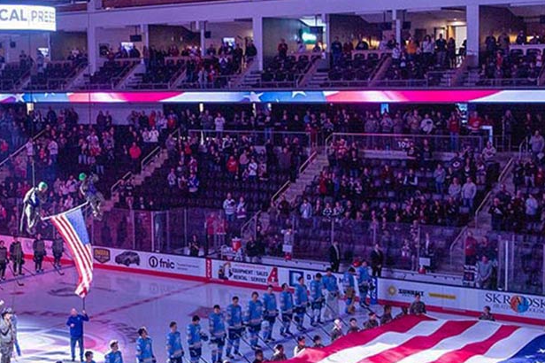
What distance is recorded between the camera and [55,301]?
28261 millimetres

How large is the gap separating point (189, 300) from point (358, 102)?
1245 cm

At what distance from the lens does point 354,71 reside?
3737 cm

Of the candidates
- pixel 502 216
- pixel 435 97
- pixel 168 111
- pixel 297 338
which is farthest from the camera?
pixel 168 111

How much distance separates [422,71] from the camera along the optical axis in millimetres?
35912

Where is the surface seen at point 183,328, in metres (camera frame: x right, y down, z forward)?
(-2.11, 3.51, 24.77)

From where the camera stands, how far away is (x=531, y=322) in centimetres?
2611

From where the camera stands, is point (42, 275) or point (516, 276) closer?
point (516, 276)

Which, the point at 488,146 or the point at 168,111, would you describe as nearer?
the point at 488,146

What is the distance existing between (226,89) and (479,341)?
2059 cm

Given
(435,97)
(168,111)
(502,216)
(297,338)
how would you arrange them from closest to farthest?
1. (297,338)
2. (502,216)
3. (435,97)
4. (168,111)

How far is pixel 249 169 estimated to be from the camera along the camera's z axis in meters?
34.4

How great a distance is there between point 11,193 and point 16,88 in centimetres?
1064

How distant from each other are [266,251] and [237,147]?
22.1 feet

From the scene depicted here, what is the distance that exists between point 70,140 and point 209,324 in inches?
803

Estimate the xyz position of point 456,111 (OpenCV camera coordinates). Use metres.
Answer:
(6.21, -2.36, 36.39)

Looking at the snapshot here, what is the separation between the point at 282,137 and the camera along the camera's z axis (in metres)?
36.2

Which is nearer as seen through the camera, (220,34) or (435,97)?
(435,97)

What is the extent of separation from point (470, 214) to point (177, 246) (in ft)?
28.6

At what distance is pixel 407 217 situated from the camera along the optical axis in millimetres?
29620

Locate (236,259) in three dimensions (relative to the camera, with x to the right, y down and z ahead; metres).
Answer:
(-1.05, 2.29, 30.65)

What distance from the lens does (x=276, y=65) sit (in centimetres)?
3987

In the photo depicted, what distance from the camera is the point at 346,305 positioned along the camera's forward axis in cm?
2534
